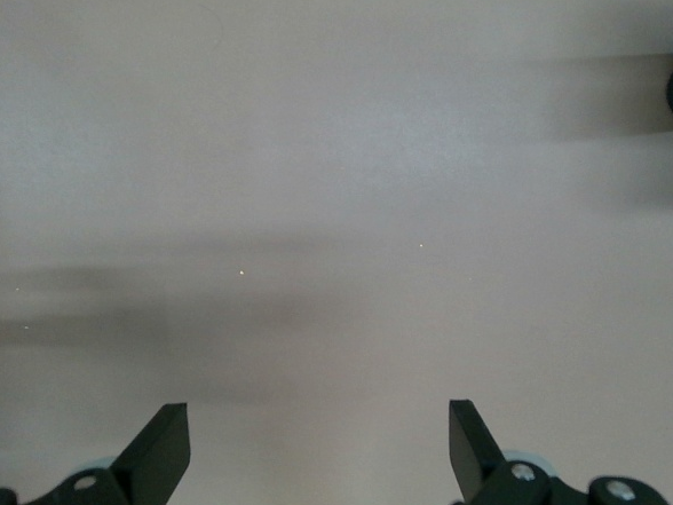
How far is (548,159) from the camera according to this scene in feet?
1.872

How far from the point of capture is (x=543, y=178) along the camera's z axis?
1.887 feet

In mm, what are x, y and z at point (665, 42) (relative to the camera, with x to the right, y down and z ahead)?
(416, -265, 541)

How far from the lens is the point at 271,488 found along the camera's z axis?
0.665 meters

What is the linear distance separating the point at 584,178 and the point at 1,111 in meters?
0.768

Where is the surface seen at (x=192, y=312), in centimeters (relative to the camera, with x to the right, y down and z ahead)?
(-19.9, 8.3, 62.1)

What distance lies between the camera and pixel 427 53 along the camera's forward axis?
55.3 centimetres

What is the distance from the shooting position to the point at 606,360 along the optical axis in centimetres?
61.5

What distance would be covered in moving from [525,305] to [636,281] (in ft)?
0.510

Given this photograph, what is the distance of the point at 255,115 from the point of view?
22.55 inches

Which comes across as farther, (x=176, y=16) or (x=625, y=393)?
(x=625, y=393)

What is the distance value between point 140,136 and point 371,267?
13.77 inches

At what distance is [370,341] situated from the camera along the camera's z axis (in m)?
0.621

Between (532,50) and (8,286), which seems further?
(8,286)

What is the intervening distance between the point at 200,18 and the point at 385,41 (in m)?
0.234

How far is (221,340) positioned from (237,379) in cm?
6.2

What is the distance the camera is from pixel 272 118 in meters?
0.573

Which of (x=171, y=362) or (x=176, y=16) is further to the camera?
(x=171, y=362)

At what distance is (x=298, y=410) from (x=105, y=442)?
290 millimetres

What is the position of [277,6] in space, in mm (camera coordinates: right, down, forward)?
(-74, -308, 549)

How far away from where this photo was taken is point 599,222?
0.582 metres
